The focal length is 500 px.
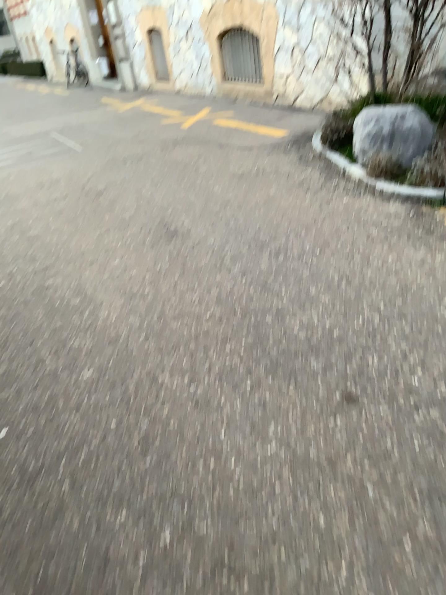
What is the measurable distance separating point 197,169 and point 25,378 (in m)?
2.99

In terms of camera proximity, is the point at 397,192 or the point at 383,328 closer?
the point at 383,328

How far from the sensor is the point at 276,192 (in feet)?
12.5

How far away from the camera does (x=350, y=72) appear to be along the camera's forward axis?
4199 mm

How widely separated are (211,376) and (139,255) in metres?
1.42

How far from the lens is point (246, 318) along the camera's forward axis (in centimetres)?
239

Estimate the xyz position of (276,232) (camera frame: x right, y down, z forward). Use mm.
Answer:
(349, -375, 3174)

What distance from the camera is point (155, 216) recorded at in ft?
12.7

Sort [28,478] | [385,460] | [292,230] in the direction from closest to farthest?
1. [385,460]
2. [28,478]
3. [292,230]

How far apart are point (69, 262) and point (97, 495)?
6.63ft

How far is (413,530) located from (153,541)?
732 mm

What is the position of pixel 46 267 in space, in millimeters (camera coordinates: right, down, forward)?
(-1192, -161, 3367)

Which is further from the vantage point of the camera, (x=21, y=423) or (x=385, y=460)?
(x=21, y=423)

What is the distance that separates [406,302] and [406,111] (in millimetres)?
2050

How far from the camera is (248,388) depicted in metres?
1.95

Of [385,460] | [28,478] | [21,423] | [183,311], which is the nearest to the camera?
[385,460]

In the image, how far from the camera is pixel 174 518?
150 cm

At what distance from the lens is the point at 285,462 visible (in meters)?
1.61

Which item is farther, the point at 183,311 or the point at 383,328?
the point at 183,311

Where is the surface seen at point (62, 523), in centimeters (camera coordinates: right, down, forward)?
(-50, 74, 157)

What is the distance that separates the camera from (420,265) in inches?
98.4

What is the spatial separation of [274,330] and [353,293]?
45 cm

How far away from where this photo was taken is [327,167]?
163 inches
